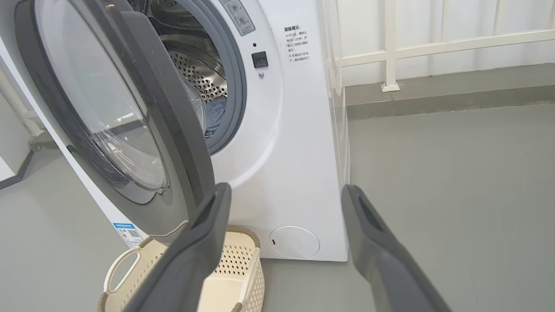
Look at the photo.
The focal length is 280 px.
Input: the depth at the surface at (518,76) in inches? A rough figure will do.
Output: It's about 42 inches away.
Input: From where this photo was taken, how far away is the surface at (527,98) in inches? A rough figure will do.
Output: About 41 inches.
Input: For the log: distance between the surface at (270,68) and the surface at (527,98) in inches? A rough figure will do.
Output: Straight line: 45 inches.
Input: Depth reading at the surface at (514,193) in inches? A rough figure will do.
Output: The camera is 26 inches from the surface at (514,193).
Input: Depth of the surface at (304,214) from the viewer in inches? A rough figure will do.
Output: The camera is 21 inches from the surface at (304,214).
